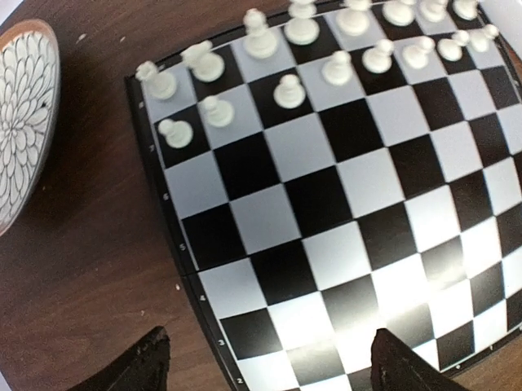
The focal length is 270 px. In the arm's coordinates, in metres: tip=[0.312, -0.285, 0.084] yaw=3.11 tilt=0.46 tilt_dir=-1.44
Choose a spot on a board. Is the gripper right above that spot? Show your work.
Board: pixel (338, 217)
Where the gripper would land: (279, 299)
Offset right in the image ≈ 0.032 m
Offset up in the image ≈ 0.047 m
Image right, in the arm's axes = (cos(yaw), sin(yaw)) = (cos(3.11), sin(3.11)) = (-1.000, 0.032)
Image up, in the arm's axes = (-sin(yaw), cos(yaw)) = (-0.032, -1.000)
Move = offset right × image right + offset up × image up = 0.032 × (-1.000, 0.032) + 0.047 × (-0.032, -1.000) = (-0.034, -0.046) m
New position = tip + move = (0.312, -0.285) + (-0.034, -0.046) = (0.278, -0.331) m
Distance to move = √((-0.034)² + (-0.046)²) = 0.057 m
Lined up (within 0.02 m)? 0.057 ≥ 0.02, so no
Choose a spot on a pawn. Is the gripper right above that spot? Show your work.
Pawn: pixel (376, 57)
Where the gripper would land: (279, 299)
Offset right in the image ≈ 0.059 m
Offset up in the image ≈ 0.142 m
Image right, in the arm's axes = (cos(yaw), sin(yaw)) = (cos(3.11), sin(3.11)) = (-1.000, 0.032)
Image up, in the arm's axes = (-sin(yaw), cos(yaw)) = (-0.032, -1.000)
Move = offset right × image right + offset up × image up = 0.059 × (-1.000, 0.032) + 0.142 × (-0.032, -1.000) = (-0.064, -0.140) m
New position = tip + move = (0.312, -0.285) + (-0.064, -0.140) = (0.248, -0.425) m
Distance to move = √((-0.064)² + (-0.140)²) = 0.154 m
Lined up (within 0.02 m)? 0.154 ≥ 0.02, so no
